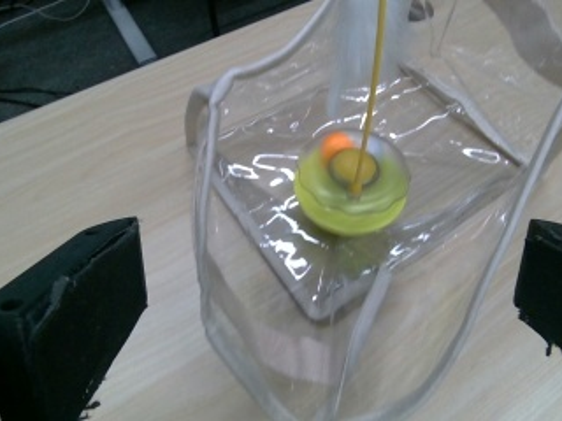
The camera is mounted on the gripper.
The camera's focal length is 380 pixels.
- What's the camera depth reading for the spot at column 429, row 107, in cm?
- 38.0 centimeters
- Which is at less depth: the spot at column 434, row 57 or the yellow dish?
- the yellow dish
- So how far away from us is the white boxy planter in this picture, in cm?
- I can't spot any white boxy planter.
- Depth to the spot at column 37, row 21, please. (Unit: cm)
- 155.2 centimeters
